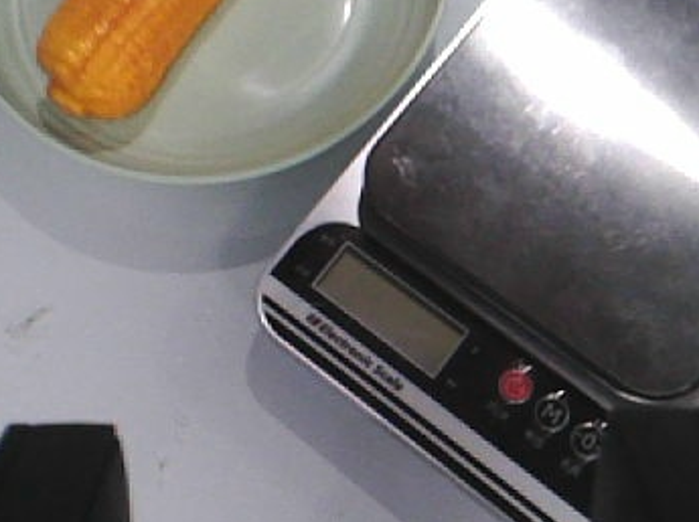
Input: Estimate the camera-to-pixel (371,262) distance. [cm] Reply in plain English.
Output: Somewhere near 35.5cm.
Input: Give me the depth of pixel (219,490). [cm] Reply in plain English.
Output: I'd estimate 35.6cm.
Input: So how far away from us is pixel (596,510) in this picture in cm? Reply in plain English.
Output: About 11.0cm.
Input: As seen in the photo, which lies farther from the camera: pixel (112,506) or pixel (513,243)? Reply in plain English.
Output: It's pixel (513,243).
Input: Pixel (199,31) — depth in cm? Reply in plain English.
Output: The depth is 40.6cm.
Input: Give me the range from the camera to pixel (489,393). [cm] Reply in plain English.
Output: Estimated at 34.0cm.
